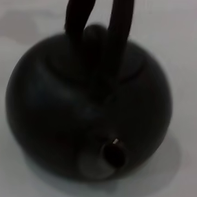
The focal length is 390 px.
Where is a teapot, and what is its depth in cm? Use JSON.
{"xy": [86, 111], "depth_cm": 24.4}
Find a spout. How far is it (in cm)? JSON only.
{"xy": [111, 156], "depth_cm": 20.5}
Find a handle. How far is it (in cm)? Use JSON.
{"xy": [122, 16], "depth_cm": 22.0}
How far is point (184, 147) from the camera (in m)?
0.335
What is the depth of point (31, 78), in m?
0.265
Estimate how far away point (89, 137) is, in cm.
23.9
